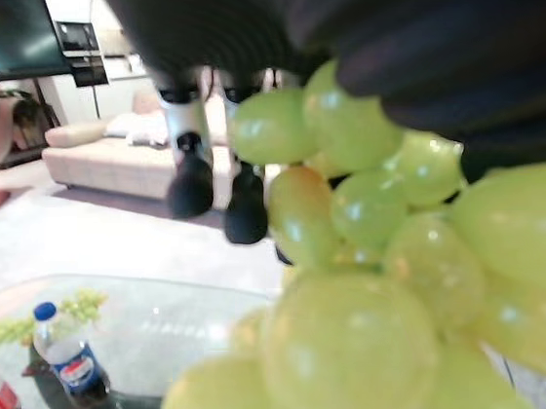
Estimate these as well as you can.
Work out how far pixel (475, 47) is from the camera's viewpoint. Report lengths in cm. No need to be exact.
Its depth is about 5 centimetres.
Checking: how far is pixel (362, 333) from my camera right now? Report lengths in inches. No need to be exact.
Pixel (362, 333) sits about 2 inches away.
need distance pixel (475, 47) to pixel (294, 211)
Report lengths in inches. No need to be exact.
About 2 inches apart.
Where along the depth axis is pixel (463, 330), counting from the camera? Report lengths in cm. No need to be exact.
It's about 6 centimetres away.
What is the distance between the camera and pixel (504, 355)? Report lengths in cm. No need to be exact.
Estimated at 6 centimetres.
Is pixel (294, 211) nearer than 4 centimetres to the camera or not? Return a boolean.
false
